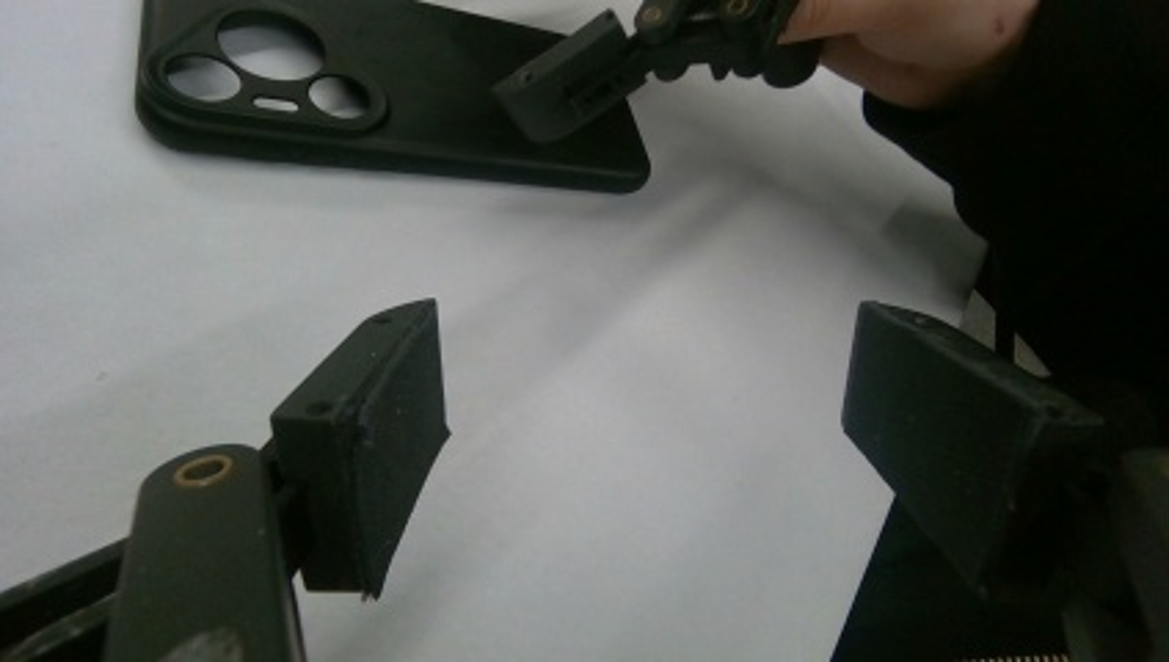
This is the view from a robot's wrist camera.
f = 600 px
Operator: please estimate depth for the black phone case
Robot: The black phone case sits about 0.205 meters away.
